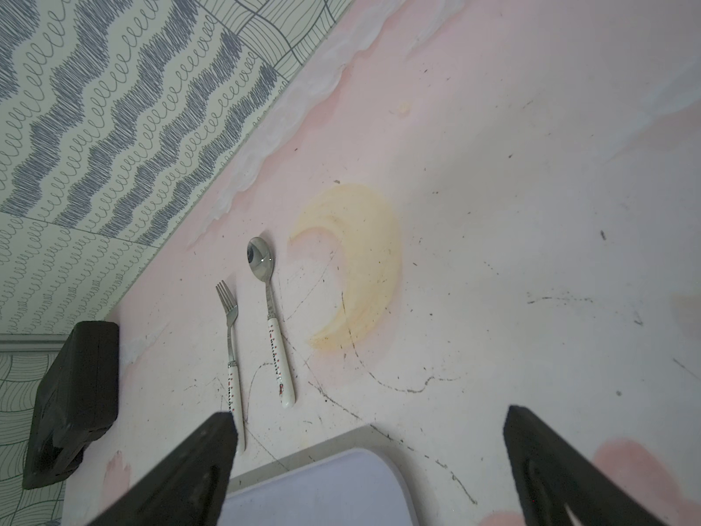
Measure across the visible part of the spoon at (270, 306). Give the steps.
Actual size ~ 17.3 cm
Edges: (255, 237), (293, 403)
Size in pixels = sqrt((293 - 255)**2 + (403 - 237)**2) = 170 px
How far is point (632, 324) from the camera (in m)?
0.150
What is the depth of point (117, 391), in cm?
52.5
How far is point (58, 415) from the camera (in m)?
0.484
